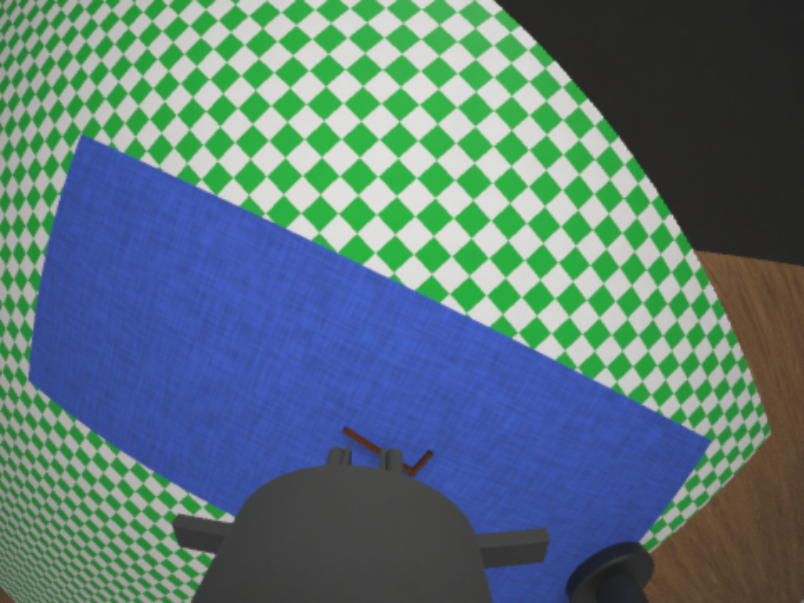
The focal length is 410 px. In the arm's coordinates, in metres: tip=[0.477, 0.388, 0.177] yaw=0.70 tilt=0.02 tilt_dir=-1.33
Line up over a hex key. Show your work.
Hex key: at (376, 449)
Where the gripper would land: (380, 362)
Error right in the picture ≈ -0.002 m
Error up in the picture ≈ -0.063 m
Picture right, in the arm's axes = (cos(yaw), sin(yaw)) = (cos(0.70), sin(0.70)) = (0.765, 0.644)
Picture up, in the arm's axes = (-sin(yaw), cos(yaw)) = (-0.644, 0.765)
Move = error right × picture right + error up × picture up = -0.002 × (0.765, 0.644) + (-0.063) × (-0.644, 0.765) = (0.039, -0.049) m
New position = tip + move = (0.477, 0.388) + (0.039, -0.049) = (0.516, 0.339) m
Distance to move = √(0.039² + (-0.049)²) = 0.063 m
Lined up to begin with (within 0.02 m)? 0.063 ≥ 0.02, so no
